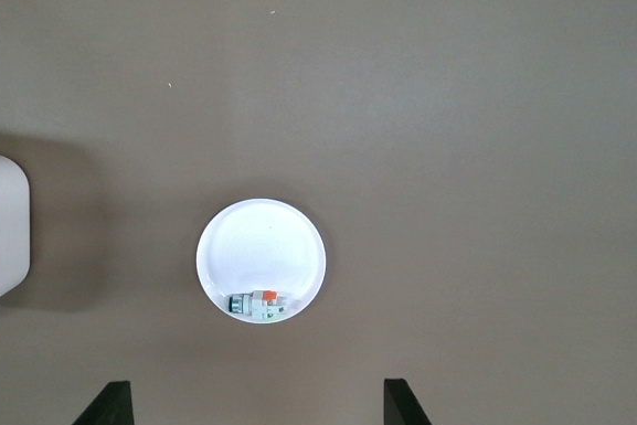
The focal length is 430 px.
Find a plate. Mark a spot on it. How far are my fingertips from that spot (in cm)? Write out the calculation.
Where the fingertips would meet: pixel (257, 386), depth ≈ 16.4 cm
Plate: pixel (259, 245), depth ≈ 61.9 cm
Ahead = object depth - fingertip depth = 61.9 - 16.4 = 45.5 cm
Right of the fingertips ≈ -2.7 cm
Down from the fingertips ≈ -3.9 cm
Distance = √(ahead² + right² + down²) = √(45.5² + (-2.7)² + (-3.9)²) = 45.7 cm
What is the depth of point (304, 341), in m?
0.652
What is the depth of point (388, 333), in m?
0.646
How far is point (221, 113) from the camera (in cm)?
58.7
